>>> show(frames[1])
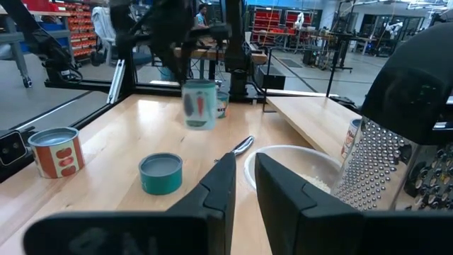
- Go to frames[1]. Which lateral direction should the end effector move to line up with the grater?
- Right
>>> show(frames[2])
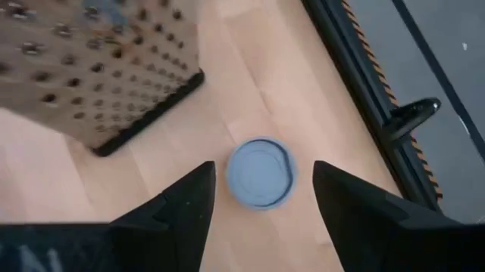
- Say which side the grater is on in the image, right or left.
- Left
